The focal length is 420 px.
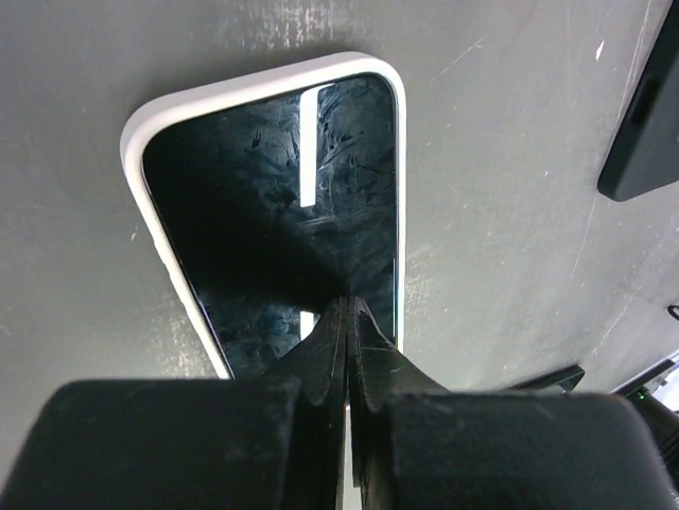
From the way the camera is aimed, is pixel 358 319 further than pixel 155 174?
Yes

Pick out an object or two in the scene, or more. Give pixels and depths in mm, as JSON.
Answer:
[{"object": "phone", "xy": [276, 214], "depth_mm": 116}, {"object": "white case", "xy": [143, 202], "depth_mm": 97}]

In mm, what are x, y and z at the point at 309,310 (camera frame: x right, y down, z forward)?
(-12, 19, 144)

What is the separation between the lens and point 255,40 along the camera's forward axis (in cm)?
9.9

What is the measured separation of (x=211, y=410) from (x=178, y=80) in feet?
0.285

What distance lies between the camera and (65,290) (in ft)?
0.360

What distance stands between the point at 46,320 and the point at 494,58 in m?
0.158

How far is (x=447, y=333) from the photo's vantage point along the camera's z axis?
0.227 meters

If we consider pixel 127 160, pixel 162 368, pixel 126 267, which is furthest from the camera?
pixel 162 368

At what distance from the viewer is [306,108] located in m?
0.104

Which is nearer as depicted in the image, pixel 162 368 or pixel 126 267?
pixel 126 267

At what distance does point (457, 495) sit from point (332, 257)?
10.9 cm

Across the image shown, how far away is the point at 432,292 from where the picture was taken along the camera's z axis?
0.197 metres

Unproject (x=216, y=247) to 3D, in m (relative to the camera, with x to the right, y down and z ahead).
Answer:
(-0.035, -0.002, 0.113)

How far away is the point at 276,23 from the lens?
0.099 meters

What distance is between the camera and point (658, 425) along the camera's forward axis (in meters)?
0.514

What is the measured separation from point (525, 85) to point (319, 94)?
9.1cm

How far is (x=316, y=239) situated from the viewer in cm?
12.8
